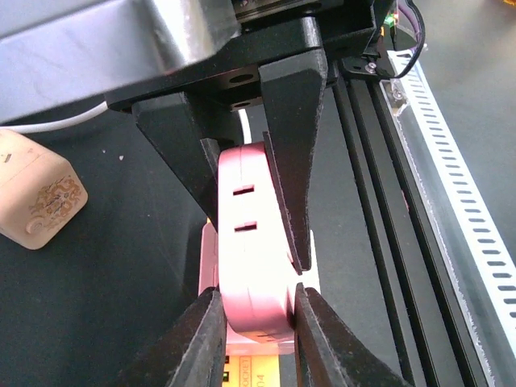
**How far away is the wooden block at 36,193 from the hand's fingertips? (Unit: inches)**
7.2 inches

